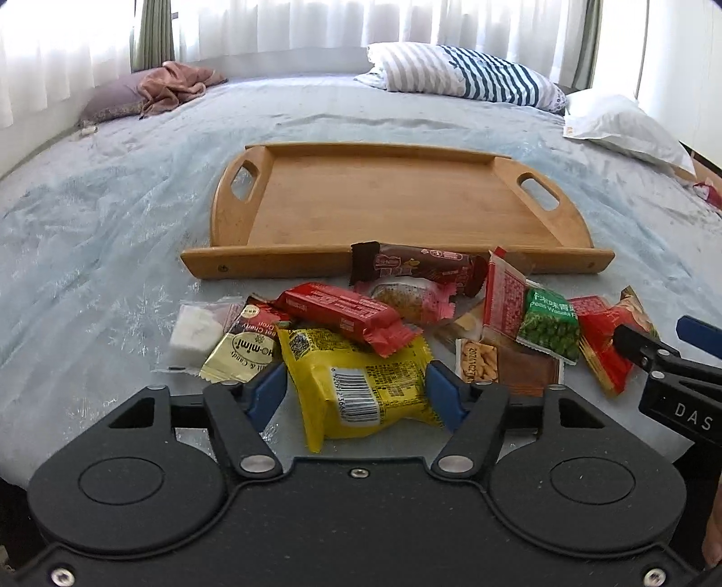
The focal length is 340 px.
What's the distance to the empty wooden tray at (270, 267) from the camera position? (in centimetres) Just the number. 22.9
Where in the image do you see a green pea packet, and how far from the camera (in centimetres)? (548, 327), 18.3 cm
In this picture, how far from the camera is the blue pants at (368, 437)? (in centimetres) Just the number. No blue pants visible.
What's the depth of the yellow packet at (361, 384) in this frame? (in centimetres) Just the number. 15.2
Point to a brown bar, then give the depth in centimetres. (419, 264), 21.6 cm
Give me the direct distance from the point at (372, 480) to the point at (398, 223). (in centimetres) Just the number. 25.6
